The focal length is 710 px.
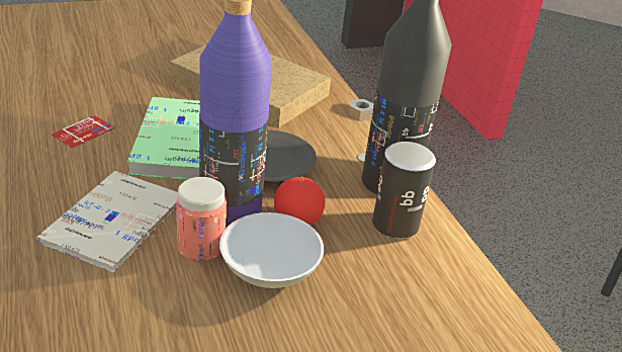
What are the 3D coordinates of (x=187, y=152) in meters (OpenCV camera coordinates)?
(-0.185, -0.036, 1.064)

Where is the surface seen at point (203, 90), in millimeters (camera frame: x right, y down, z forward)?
(-130, -104, 861)

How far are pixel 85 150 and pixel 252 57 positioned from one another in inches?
15.23

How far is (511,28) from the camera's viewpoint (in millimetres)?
2590

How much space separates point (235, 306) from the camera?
0.846 metres

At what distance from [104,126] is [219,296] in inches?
16.77

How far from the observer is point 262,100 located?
869mm

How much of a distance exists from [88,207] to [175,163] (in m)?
0.146

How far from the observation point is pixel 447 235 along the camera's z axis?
3.277ft

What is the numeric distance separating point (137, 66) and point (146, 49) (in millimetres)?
75

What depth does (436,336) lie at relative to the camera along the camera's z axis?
84.0cm

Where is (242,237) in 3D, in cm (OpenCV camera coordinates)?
(-8.9, 8.0, 92.1)

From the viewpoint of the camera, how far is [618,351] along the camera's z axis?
6.444 feet

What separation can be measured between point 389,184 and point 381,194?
1.03 inches

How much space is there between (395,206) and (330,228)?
0.327ft

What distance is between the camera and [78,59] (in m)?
1.324

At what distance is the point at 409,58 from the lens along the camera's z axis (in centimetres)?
93.0

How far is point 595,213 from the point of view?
2.484m
